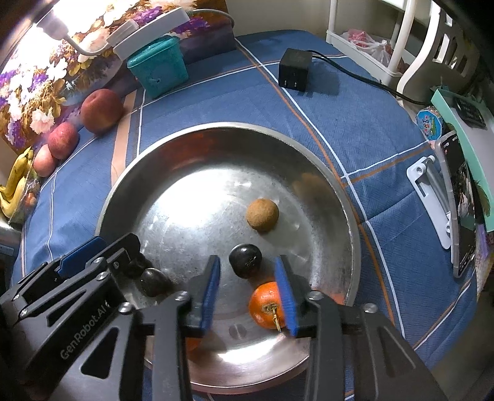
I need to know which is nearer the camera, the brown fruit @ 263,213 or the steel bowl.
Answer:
the brown fruit
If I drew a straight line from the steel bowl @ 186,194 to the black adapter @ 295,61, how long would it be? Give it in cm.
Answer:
about 20.5 centimetres
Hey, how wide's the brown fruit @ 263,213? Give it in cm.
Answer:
about 2.5 centimetres
